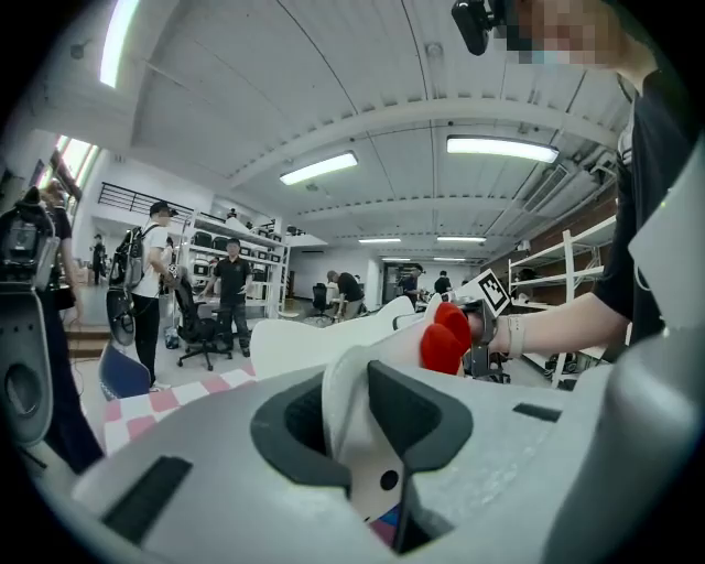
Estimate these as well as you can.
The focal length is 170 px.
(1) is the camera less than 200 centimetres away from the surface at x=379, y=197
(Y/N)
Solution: N
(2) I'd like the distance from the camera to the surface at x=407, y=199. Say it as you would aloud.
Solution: three hundred nine centimetres
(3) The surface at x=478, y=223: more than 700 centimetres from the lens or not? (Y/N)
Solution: N
